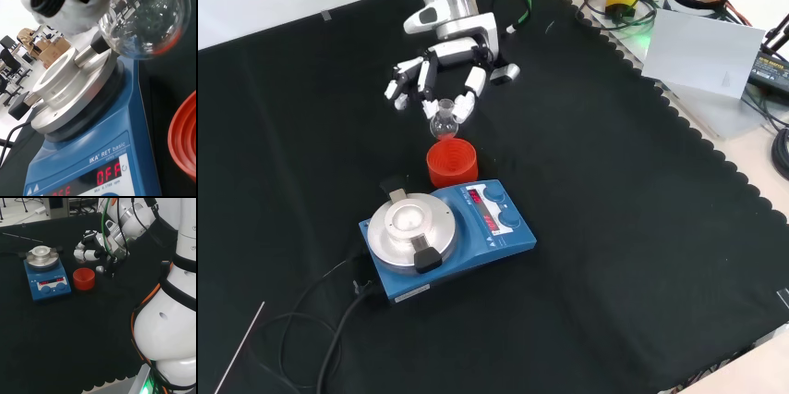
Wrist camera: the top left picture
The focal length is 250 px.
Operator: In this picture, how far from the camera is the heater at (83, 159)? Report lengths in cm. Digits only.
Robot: 23.2
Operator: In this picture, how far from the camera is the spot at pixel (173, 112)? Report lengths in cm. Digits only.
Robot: 27.1
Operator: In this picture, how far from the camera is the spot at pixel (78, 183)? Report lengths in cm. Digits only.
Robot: 21.5
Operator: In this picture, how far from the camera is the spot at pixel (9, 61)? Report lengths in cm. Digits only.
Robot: 543.7
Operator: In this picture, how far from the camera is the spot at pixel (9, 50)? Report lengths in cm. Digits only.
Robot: 562.1
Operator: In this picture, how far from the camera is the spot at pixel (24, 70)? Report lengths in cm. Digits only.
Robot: 573.5
